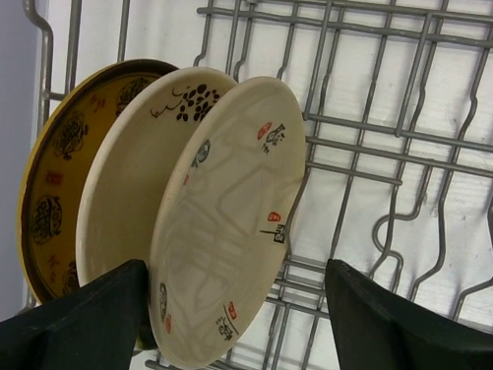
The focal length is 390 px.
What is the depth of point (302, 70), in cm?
24.6
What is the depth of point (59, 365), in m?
0.084
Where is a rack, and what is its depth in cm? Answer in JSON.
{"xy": [427, 86], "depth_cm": 22.9}
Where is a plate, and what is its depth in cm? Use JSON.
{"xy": [219, 234], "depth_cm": 21.2}
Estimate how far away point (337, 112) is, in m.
0.246
